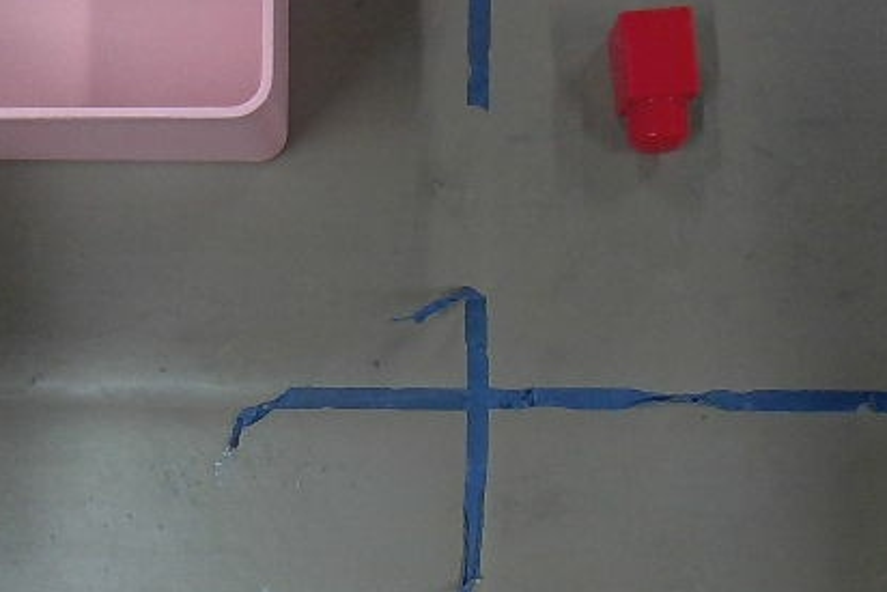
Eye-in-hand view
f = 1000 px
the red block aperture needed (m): 0.036
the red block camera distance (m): 0.429
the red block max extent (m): 0.060
